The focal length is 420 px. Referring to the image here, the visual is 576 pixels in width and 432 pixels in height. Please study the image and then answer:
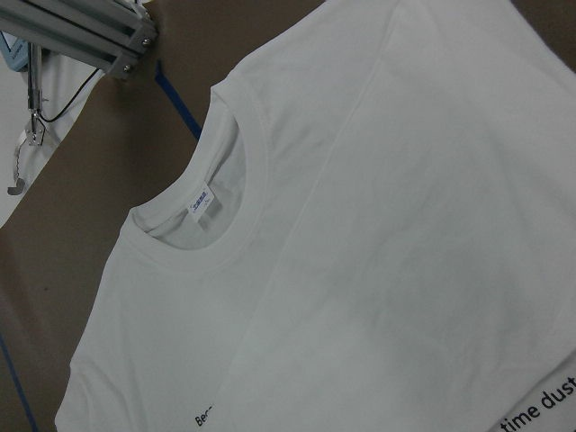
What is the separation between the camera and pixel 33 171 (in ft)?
2.227

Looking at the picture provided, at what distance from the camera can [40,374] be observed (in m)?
0.488

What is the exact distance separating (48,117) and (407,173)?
23.82 inches

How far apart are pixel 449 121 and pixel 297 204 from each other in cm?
12.6

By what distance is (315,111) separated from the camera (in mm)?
328

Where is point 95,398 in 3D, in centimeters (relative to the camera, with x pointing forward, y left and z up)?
(43.9, 20.4, -19.4)

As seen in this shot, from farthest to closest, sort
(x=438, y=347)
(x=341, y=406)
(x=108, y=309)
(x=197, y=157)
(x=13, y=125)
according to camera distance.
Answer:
(x=13, y=125) → (x=108, y=309) → (x=197, y=157) → (x=341, y=406) → (x=438, y=347)

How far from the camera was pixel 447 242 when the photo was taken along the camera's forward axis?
0.277 m

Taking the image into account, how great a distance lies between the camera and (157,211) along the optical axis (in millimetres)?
406

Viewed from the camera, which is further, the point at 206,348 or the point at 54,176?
the point at 54,176

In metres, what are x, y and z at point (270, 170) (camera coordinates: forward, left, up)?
(0.346, 0.016, 0.037)

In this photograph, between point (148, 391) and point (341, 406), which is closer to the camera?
point (341, 406)

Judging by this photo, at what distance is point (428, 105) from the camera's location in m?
0.286

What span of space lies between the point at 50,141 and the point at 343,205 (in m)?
0.543

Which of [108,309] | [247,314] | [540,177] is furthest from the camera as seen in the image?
[108,309]

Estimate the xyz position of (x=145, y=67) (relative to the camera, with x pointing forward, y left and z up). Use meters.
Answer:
(0.418, 0.144, 0.147)

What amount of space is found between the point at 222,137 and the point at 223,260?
0.109 metres

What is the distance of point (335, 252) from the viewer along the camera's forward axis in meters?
0.316

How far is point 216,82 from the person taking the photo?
376 millimetres

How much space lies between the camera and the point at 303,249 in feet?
1.077

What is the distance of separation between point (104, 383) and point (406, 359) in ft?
1.046

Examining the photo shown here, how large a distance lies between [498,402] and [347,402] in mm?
102

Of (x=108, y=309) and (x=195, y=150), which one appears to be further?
(x=108, y=309)
